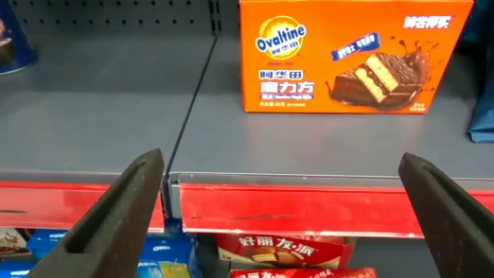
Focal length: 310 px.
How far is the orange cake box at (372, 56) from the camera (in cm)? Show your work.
Actual size ≈ 17.5 cm
Edge pixels: (242, 56), (449, 56)
Size in the image = 449 - 242 = 207 px
Distance from the camera = focal length * actual size / size in the image = 310 * 17.5 / 207 = 26.2 cm
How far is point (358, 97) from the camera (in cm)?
28.8
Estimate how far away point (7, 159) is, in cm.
25.8
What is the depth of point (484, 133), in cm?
27.0
